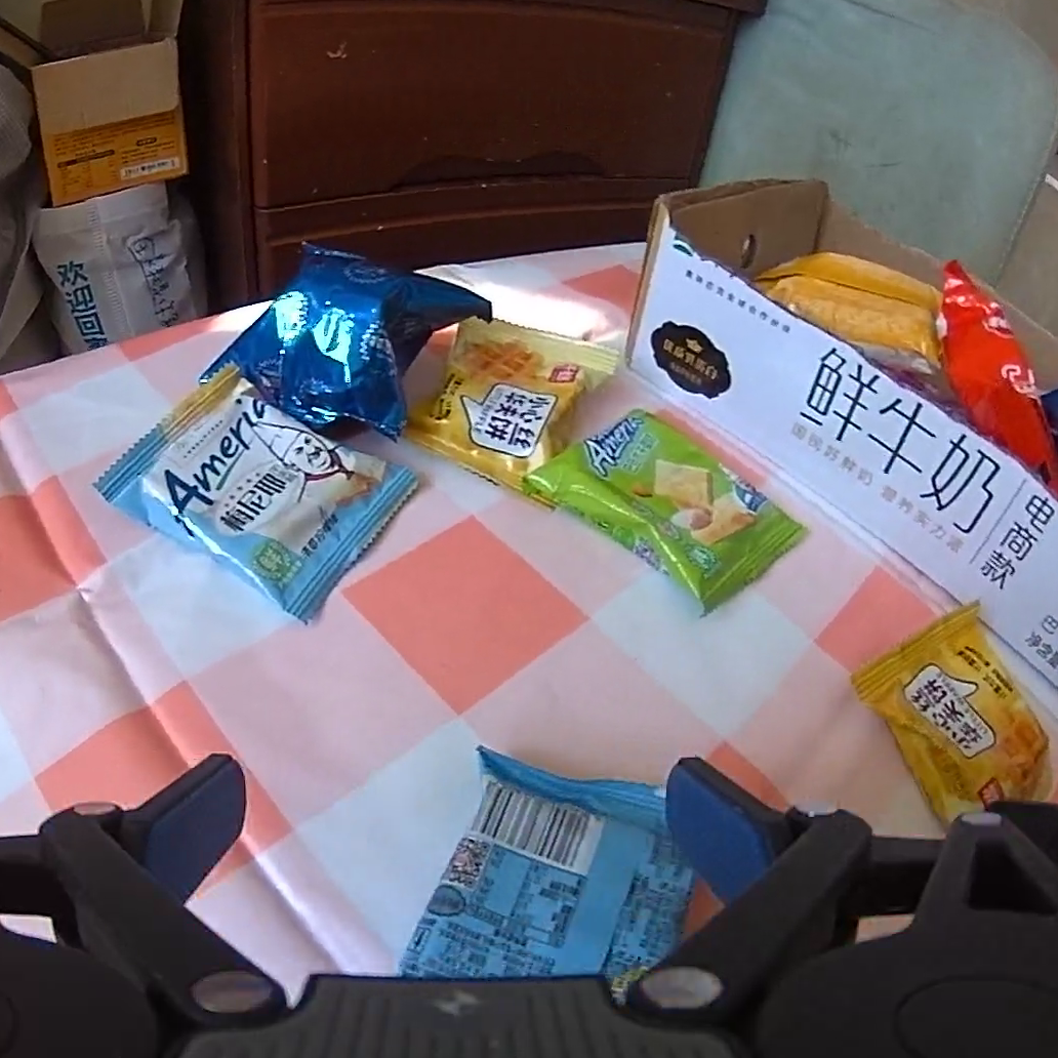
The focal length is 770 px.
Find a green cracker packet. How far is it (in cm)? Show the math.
Location: (672, 510)
Edge pixels: (574, 441), (766, 571)
Span in the image = √((766 − 574)² + (571 − 441)²) = 232 px
Physical span ≈ 8.2 cm
Depth = focal length × physical span / span in the image = 770 × 8.2 / 232 = 27.2 cm
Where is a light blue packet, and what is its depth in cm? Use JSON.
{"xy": [548, 873], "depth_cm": 16.8}
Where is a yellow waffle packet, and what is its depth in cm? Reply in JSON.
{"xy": [953, 725], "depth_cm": 20.5}
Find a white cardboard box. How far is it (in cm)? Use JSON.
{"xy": [877, 433], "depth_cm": 25.1}
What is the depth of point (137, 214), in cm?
58.5
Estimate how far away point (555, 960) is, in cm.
15.6
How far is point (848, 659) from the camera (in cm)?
23.6
